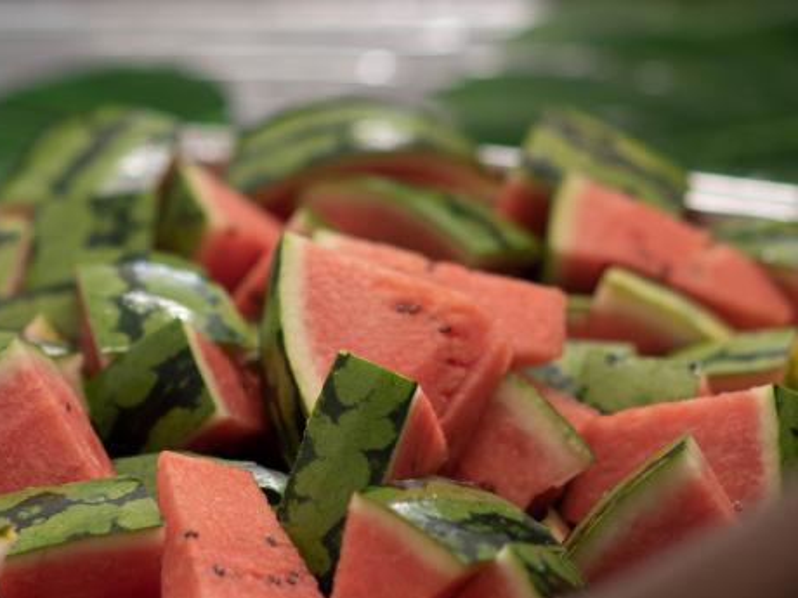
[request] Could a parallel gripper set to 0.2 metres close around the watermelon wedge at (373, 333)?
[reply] yep
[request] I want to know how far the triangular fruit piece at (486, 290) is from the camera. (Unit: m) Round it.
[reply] approx. 1.14 metres
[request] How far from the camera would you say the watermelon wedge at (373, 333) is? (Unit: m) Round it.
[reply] approx. 1.07 metres
